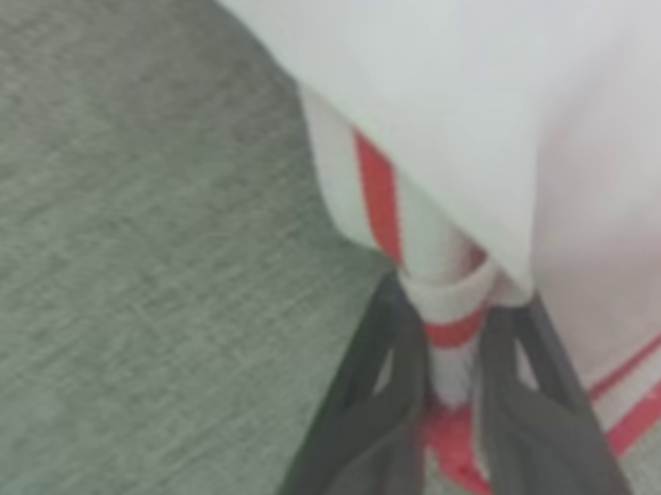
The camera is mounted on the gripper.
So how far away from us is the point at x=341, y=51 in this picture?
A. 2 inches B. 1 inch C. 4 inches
C.
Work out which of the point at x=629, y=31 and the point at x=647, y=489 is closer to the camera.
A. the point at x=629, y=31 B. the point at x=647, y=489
A.
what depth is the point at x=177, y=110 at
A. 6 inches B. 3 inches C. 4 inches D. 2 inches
C.
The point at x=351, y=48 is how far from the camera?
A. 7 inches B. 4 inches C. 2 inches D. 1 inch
B.
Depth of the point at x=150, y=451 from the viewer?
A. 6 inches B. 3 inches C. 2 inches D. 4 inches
D.
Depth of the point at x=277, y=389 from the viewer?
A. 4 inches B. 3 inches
A.
